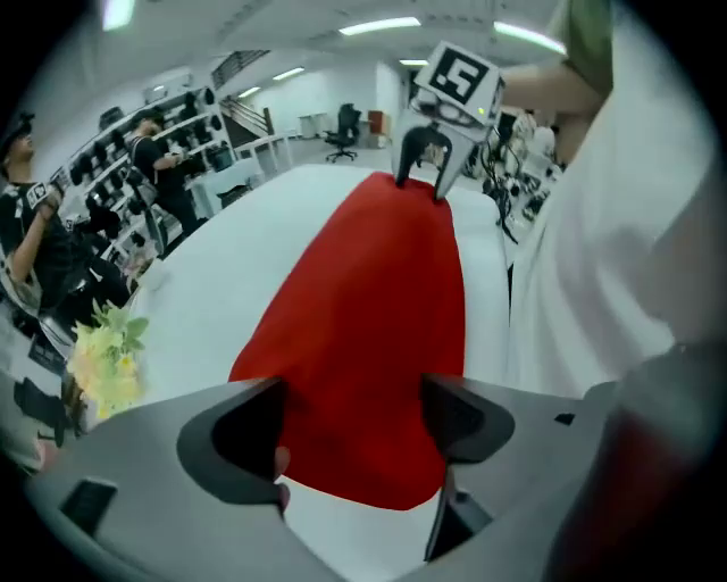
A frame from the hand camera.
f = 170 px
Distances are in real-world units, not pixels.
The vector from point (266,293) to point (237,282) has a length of 57mm.
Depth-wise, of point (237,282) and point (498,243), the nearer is point (237,282).
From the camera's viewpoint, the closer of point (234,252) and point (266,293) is point (266,293).
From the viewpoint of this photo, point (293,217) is 296mm away.
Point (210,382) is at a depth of 132mm.
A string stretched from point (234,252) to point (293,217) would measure 123mm.
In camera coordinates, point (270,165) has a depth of 3118mm.
